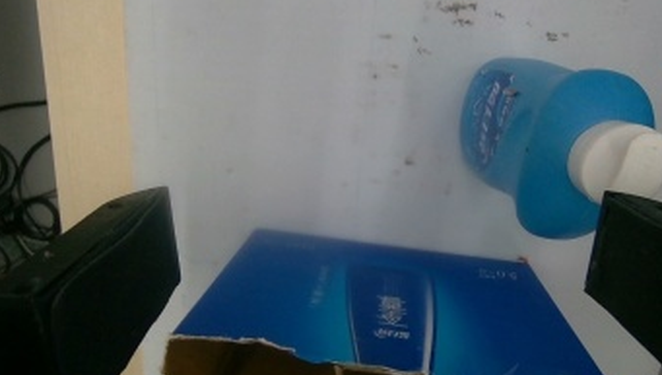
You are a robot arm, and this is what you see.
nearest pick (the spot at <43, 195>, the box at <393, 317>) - the box at <393, 317>
